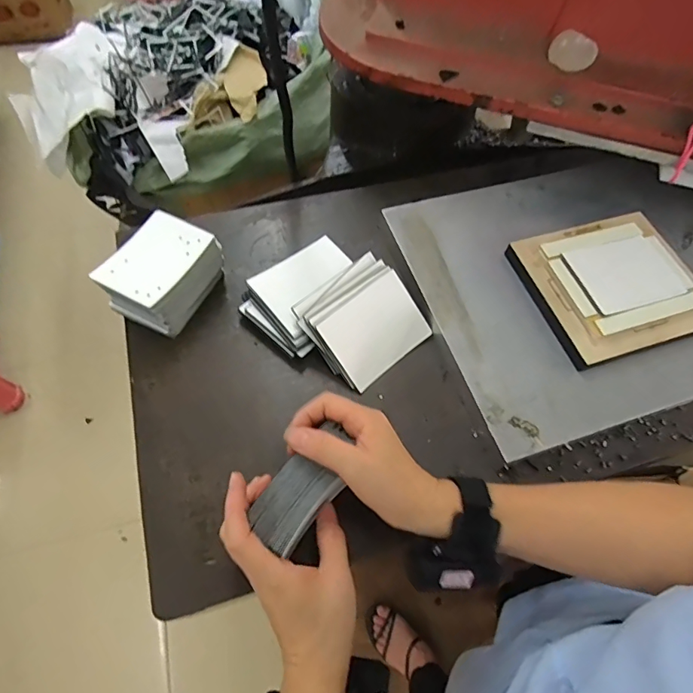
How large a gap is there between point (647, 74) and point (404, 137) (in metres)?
0.31

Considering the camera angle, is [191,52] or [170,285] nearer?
[170,285]

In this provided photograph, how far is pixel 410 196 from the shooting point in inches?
23.63

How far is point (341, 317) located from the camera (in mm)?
454

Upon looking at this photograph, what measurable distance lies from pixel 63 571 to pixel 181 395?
1304 mm

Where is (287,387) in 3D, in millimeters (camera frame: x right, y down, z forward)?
(-61, 42, 464)

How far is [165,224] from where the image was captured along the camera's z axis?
47.1cm

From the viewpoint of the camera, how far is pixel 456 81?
524 millimetres

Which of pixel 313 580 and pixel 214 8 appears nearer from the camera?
pixel 313 580

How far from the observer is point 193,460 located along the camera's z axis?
42.1 cm

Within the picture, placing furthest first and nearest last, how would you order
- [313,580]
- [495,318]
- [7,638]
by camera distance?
1. [7,638]
2. [495,318]
3. [313,580]

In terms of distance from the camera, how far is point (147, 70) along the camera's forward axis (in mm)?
978

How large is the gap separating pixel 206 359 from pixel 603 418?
15.79 inches

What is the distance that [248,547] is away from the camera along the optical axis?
303mm

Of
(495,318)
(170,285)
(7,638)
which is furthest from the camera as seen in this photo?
(7,638)

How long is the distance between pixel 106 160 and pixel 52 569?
46.46 inches

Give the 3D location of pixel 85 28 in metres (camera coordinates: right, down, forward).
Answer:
(-0.582, -0.710, 1.003)

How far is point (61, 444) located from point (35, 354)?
0.33 meters

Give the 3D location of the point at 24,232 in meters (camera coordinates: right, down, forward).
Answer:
(-1.191, -0.422, 1.663)

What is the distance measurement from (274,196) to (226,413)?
0.41m

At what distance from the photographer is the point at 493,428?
1.385 feet

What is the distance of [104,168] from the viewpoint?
3.292 ft

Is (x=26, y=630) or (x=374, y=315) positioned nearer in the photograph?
(x=374, y=315)
